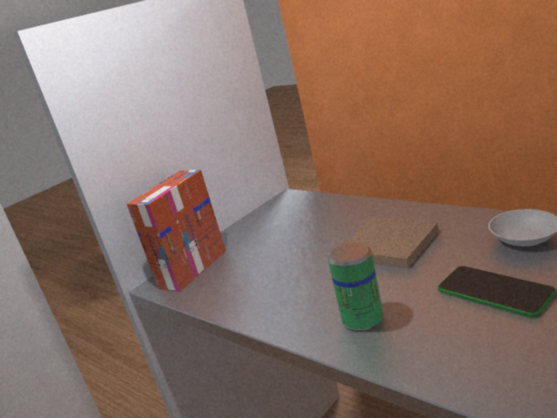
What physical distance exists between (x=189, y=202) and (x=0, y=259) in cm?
78.7

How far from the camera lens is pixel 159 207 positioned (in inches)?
40.21

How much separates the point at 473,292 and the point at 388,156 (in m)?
0.60

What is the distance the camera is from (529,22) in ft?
3.39

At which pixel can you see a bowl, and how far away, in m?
[524,226], 0.982 m

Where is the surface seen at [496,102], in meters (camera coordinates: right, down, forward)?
(0.458, -0.224, 1.141)

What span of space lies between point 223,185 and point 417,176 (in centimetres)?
48.2

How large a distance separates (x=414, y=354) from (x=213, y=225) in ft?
1.79

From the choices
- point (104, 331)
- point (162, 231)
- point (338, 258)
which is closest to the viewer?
point (338, 258)

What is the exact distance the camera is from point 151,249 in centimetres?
105.4

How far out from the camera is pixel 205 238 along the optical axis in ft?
3.72

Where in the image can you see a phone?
(499, 291)

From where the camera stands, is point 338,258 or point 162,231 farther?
point 162,231

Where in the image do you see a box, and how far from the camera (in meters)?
(177, 229), 1.064 meters

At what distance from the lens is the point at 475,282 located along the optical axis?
85.8 cm

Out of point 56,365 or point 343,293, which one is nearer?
point 343,293

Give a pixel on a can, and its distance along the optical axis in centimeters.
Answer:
[356, 286], 79.2 centimeters

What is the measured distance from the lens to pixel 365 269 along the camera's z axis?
2.584 feet

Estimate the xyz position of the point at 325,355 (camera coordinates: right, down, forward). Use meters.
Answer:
(0.068, 0.215, 0.795)

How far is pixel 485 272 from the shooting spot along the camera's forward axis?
87.7 centimetres

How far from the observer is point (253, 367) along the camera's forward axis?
1.43 metres
